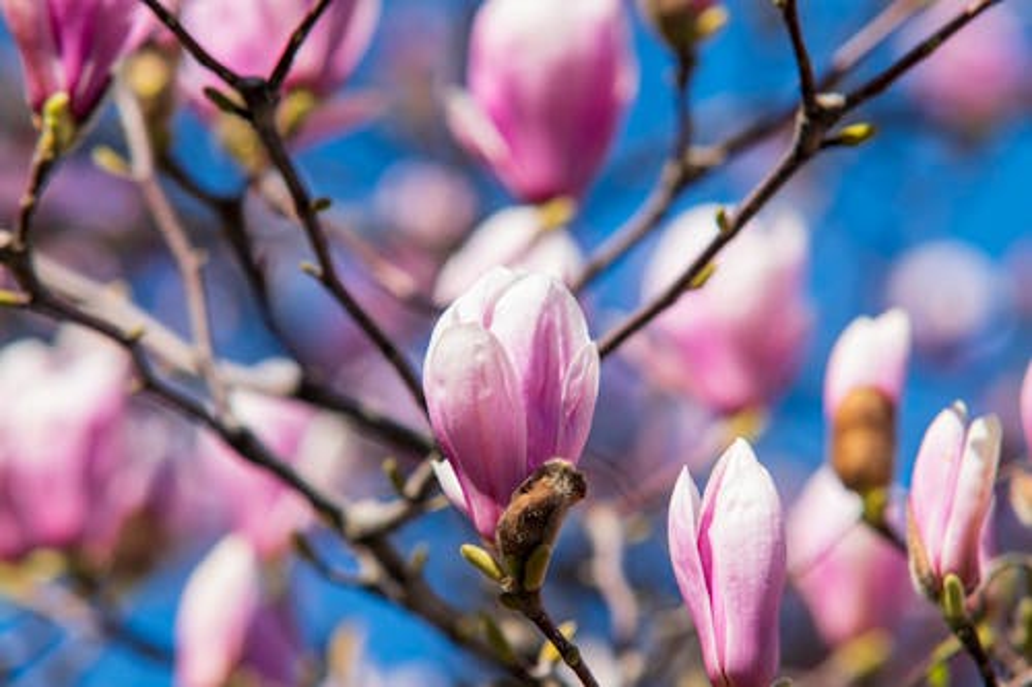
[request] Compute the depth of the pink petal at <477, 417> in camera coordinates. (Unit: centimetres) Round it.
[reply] 63 centimetres
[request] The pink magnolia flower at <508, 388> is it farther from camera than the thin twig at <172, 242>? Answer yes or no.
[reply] no
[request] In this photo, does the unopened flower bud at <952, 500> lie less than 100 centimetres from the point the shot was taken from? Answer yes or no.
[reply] yes
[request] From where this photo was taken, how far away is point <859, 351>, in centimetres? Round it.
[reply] 76 centimetres
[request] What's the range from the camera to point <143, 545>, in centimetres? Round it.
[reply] 99 centimetres
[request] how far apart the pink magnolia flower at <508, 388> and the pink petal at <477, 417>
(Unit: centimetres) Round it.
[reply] 1 centimetre
